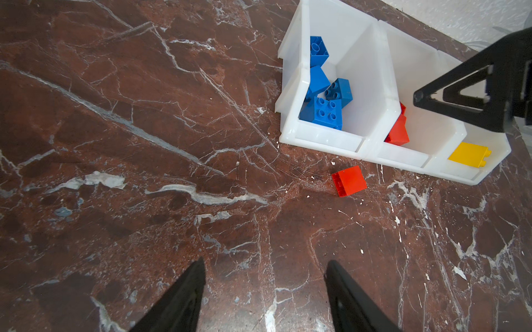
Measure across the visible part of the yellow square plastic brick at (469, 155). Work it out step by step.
Real span ≈ 3.3 cm
Opposite edges: (467, 165), (472, 144)
Span in pixels = sqrt((472 - 467)^2 + (165 - 144)^2) = 22 px
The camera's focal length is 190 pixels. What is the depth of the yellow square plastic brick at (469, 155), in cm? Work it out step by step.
Distance = focal length * real span / span in pixels = 190 * 3.3 / 22 = 28.5 cm
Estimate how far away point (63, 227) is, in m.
0.157
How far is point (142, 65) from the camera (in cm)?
21.7
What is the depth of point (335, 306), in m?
0.084
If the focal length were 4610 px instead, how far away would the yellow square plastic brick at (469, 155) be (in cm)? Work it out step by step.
Distance = focal length * real span / span in pixels = 4610 * 3.3 / 22 = 691.5 cm
